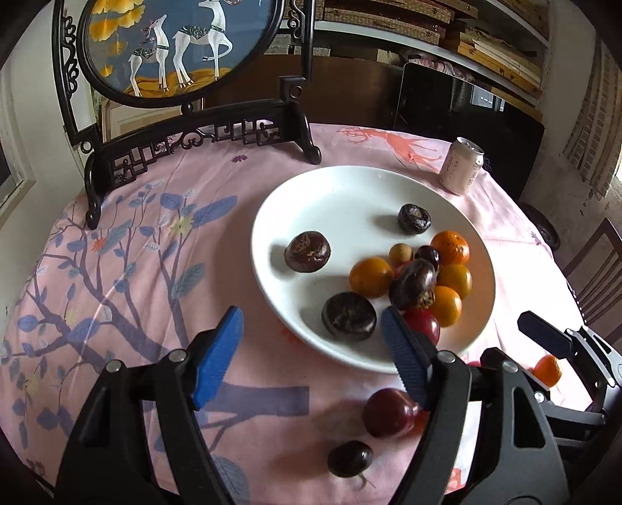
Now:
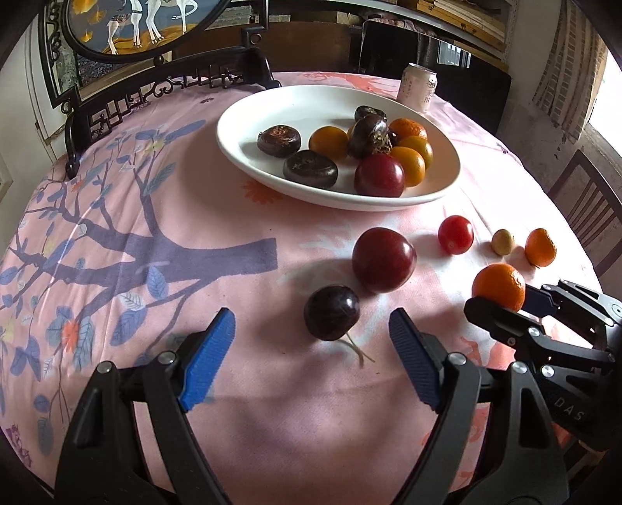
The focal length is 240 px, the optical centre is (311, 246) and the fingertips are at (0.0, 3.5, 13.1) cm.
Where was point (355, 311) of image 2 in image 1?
[369, 461]
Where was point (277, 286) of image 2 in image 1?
[306, 429]
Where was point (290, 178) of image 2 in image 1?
[328, 329]
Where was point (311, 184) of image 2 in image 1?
[348, 341]
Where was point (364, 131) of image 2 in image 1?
[412, 291]
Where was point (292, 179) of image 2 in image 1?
[330, 332]
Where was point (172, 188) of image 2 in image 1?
[202, 302]
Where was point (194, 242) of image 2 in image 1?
[230, 376]
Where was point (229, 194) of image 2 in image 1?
[265, 325]
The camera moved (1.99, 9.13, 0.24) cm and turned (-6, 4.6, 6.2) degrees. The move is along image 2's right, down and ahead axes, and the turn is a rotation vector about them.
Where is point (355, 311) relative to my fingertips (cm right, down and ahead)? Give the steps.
Match in image 1: (369, 461)
Lens distortion: too large to triangulate
Estimated depth ≈ 11.7 cm
Right of the camera ≈ 2.3 cm
Down from the camera ≈ 3.3 cm
Offset = (right, down, depth) − fingertips = (2.3, 3.3, 11.7) − (0.0, 3.5, 13.1) = (2.3, -0.2, -1.4) cm
If I closed now, would that point be between the fingertips? maybe
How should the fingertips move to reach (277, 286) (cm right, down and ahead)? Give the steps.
Match in image 1: (306, 429)
Lens distortion: too large to triangulate
Estimated depth ≈ 14.3 cm
Right of the camera = (x − centre x) × depth / focal length = (277 − 311) × 14.3 / 240 = -2.0 cm
Down from the camera = (y − centre y) × depth / focal length = (286 − 246) × 14.3 / 240 = 2.4 cm
Offset = (right, down, depth) − fingertips = (-2.0, 2.4, 14.3) − (0.0, 3.5, 13.1) = (-2.0, -1.1, 1.2) cm
If I closed now, would that point be between the fingertips? no
